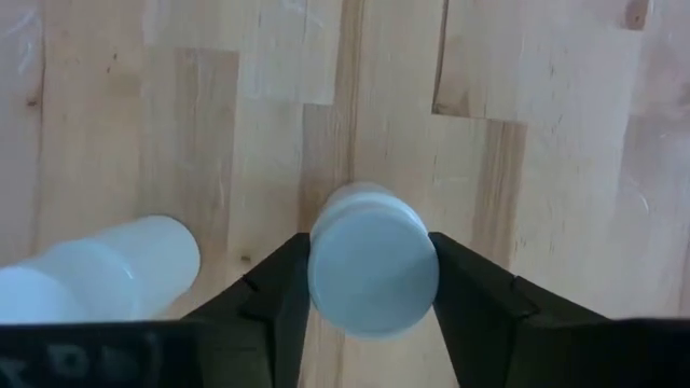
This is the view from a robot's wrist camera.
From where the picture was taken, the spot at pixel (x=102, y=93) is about 6.2 inches away.
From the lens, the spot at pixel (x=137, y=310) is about 4.6 inches away.
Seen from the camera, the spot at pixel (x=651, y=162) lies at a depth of 6.2 inches.
